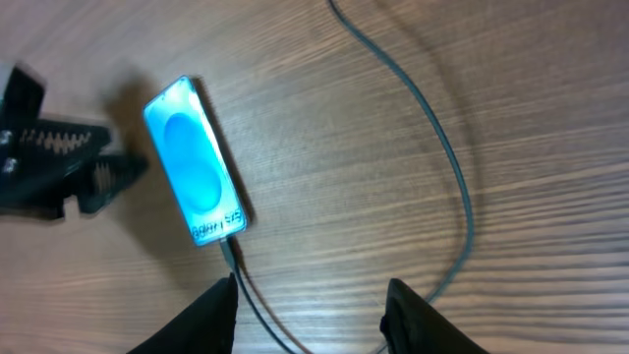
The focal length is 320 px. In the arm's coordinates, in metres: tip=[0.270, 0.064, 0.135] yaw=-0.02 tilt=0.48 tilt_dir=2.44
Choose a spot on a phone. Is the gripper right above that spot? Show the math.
Phone: pixel (175, 117)
Spot straight below the gripper: (389, 200)
Offset right in the picture ~ -0.192 m
Offset up in the picture ~ 0.061 m
Picture right, in the arm's axes = (cos(yaw), sin(yaw)) = (cos(-0.02), sin(-0.02)) = (1.000, -0.020)
Picture up, in the arm's axes = (-sin(yaw), cos(yaw)) = (0.020, 1.000)
Move = offset right * picture right + offset up * picture up = -0.192 * (1.000, -0.020) + 0.061 * (0.020, 1.000) = (-0.191, 0.065) m
New position = tip + move = (0.270, 0.064) + (-0.191, 0.065) = (0.079, 0.129) m
Distance to move = sqrt((-0.191)**2 + 0.065**2) = 0.202 m
Lined up (within 0.02 m)? 0.202 >= 0.02, so no
